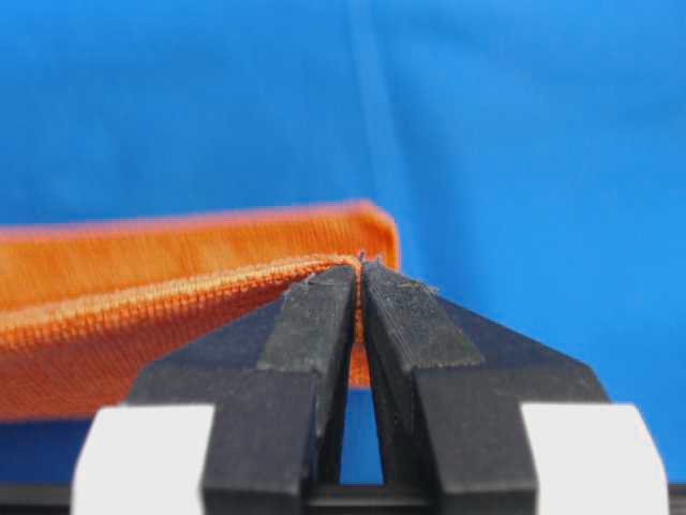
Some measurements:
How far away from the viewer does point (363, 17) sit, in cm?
28.1 cm
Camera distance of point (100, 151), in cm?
26.4 cm
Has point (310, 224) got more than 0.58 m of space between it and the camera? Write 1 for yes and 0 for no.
0
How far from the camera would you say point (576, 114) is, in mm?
263 mm
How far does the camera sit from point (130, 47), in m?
0.280 m
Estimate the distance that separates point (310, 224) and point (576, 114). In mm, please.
112 mm
